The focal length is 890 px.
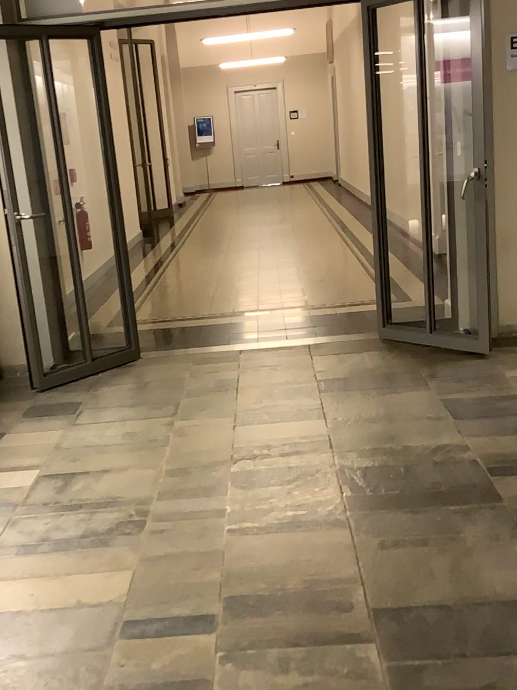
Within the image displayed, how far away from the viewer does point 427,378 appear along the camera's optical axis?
4.85 meters

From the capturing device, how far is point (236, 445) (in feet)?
13.5

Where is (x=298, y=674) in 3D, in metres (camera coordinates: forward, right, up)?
(2.41, 0.11, -0.88)

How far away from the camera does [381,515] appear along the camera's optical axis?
3.29 meters

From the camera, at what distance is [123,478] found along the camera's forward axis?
3854 millimetres

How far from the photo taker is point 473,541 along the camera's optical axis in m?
3.05

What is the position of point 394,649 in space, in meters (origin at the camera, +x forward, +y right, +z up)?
(2.48, 0.37, -0.84)

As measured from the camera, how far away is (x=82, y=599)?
2.88 metres

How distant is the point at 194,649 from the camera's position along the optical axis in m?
2.56

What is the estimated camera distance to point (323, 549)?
308cm

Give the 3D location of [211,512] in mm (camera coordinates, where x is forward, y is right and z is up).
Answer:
(3454, -184, -649)

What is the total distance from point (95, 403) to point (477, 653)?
293cm

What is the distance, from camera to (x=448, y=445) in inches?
154
